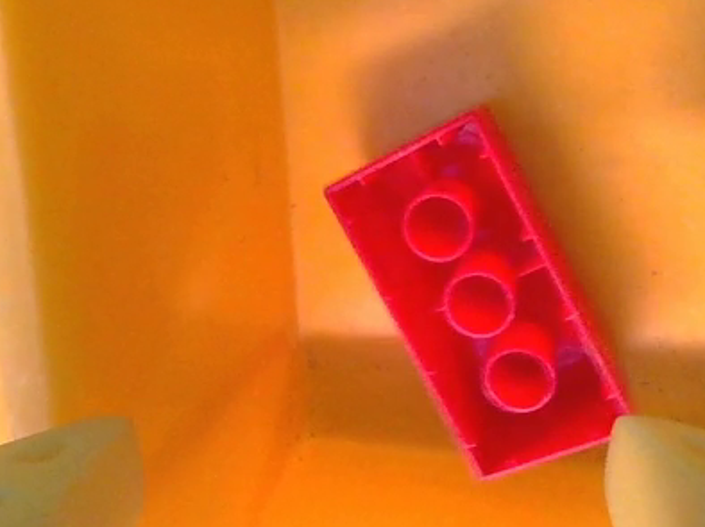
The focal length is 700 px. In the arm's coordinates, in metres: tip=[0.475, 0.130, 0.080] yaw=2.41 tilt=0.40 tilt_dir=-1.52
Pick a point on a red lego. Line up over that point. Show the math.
Red lego: at (448, 233)
Going straight down, the gripper lands at: (428, 345)
Gap right in the image: about 0.002 m
Gap up in the image: about 0.020 m
Image right, in the arm's axes = (cos(yaw), sin(yaw)) = (cos(2.41), sin(2.41)) = (-0.744, 0.668)
Image up, in the arm's axes = (-sin(yaw), cos(yaw)) = (-0.668, -0.744)
Move = gap right * image right + gap up * image up = 0.002 * (-0.744, 0.668) + 0.020 * (-0.668, -0.744) = (-0.015, -0.014) m
Target = tip + move = (0.475, 0.130) + (-0.015, -0.014) = (0.460, 0.116) m
Length of the move = sqrt((-0.015)^2 + (-0.014)^2) = 0.021 m
Already lined up (within 0.02 m)? 0.021 >= 0.02, so no
